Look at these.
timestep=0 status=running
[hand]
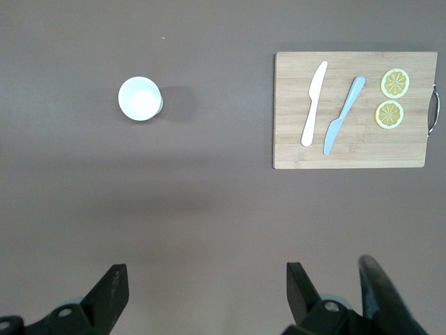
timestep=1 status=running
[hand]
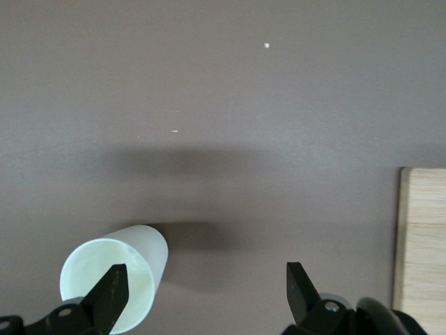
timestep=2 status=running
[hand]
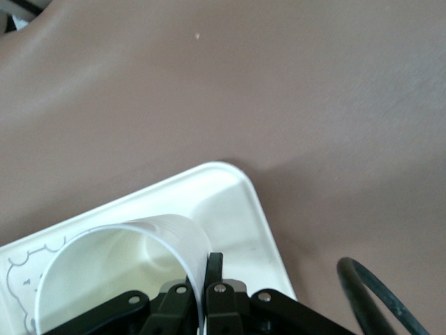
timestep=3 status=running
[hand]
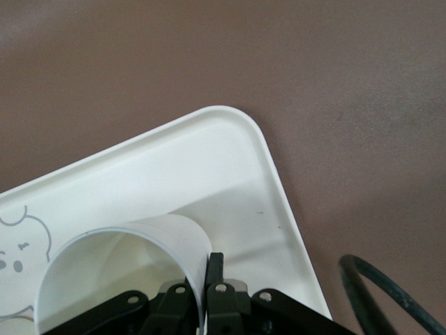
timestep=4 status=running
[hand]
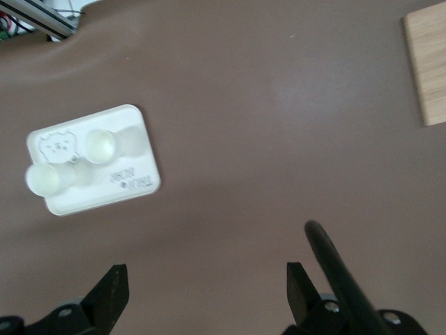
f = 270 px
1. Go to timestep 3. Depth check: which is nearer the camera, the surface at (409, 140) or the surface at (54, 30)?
the surface at (409, 140)
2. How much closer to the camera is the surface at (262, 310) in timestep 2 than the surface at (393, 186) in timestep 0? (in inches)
19.6 inches
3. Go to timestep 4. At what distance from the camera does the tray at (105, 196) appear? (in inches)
roughly 26.7 inches
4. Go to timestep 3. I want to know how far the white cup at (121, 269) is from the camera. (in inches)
roughly 6.6 inches
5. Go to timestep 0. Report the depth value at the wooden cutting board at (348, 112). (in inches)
roughly 22.0 inches
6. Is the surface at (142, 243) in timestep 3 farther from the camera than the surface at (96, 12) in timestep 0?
no
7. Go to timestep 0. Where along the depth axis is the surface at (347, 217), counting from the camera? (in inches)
roughly 24.0 inches
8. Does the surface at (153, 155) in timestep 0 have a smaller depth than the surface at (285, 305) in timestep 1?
no
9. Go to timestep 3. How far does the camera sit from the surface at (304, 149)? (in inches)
roughly 7.4 inches
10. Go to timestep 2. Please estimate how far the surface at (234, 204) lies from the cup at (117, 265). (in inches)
roughly 4.0 inches
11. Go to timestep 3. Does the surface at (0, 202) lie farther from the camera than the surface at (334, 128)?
yes
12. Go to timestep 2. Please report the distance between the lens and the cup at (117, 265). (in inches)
roughly 6.2 inches
